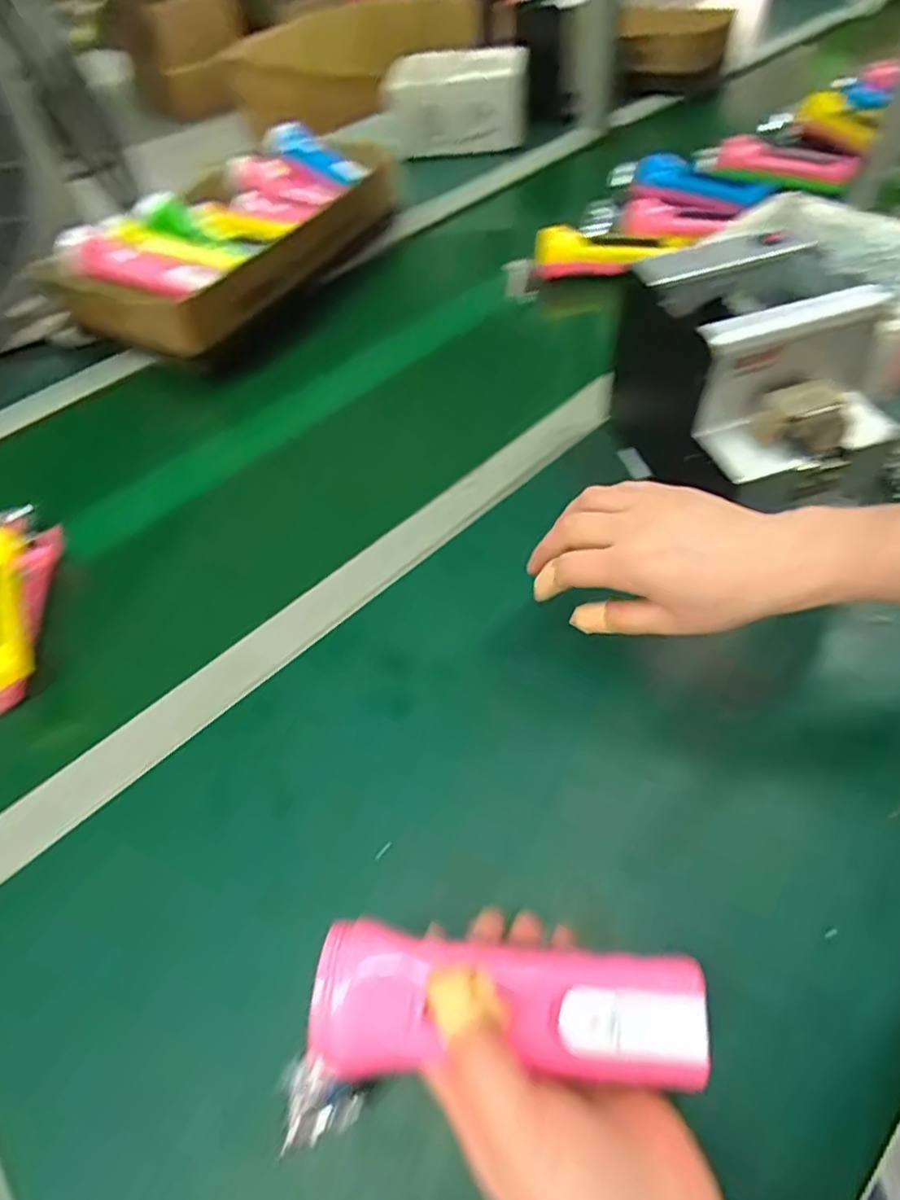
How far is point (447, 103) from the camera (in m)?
0.91
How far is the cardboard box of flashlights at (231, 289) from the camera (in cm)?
74.7
